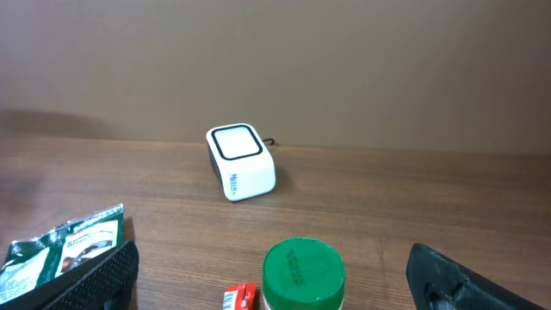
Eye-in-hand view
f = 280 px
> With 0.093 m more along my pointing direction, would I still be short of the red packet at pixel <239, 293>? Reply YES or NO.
YES
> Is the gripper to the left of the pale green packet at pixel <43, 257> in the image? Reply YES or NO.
NO
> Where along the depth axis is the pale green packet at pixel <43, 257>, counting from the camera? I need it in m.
About 0.329 m
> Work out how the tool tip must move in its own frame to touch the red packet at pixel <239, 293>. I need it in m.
Left by 0.035 m, down by 0.177 m, forward by 0.129 m
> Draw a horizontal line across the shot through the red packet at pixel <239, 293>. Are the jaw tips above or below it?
Above
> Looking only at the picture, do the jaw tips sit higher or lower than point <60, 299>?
Higher
